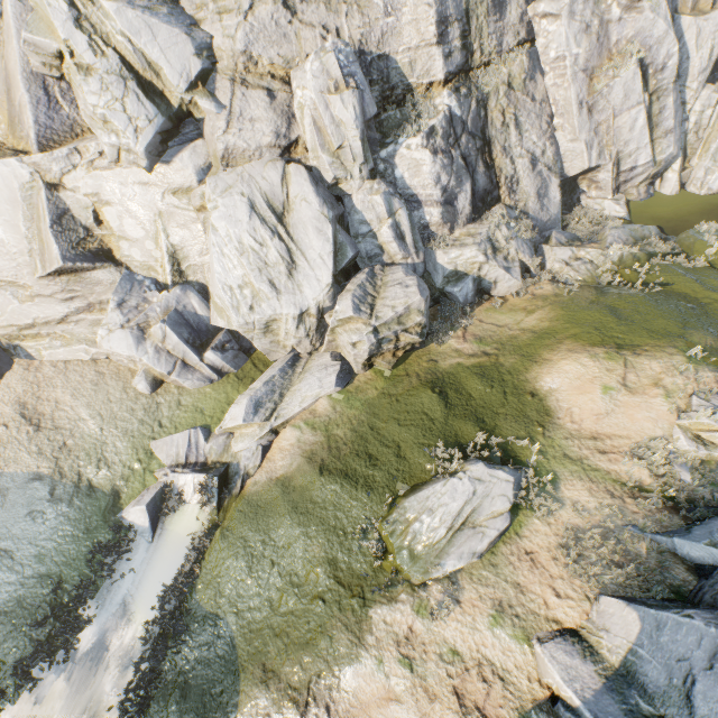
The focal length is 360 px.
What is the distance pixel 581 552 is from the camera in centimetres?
826

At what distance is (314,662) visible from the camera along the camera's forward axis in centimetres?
846

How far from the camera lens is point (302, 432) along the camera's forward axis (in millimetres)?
12016

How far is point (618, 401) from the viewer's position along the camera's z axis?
10.1m

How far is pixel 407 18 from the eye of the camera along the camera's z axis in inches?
481

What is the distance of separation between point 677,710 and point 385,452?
23.7ft

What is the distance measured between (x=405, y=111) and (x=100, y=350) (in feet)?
48.0

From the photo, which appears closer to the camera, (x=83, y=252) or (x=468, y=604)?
(x=468, y=604)

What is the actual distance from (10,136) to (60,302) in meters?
5.93

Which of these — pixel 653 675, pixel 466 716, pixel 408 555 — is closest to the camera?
pixel 653 675

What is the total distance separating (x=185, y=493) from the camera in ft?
38.6

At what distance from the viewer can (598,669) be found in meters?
6.71

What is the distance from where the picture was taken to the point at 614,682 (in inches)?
255

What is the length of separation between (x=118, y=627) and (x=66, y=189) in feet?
47.3

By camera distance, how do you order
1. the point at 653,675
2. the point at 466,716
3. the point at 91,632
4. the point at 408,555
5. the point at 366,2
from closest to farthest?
the point at 653,675 < the point at 466,716 < the point at 408,555 < the point at 91,632 < the point at 366,2

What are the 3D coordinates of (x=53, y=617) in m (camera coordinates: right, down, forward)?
(-8.82, 7.46, 10.35)

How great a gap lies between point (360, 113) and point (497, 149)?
608 cm

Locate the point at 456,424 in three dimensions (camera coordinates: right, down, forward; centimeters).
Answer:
(296, 200, 1095)

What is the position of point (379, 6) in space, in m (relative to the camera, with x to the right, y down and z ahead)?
(0.71, -12.03, 12.24)

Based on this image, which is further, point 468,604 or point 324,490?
point 324,490

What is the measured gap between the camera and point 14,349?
546 inches

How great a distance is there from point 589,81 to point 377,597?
19068 mm
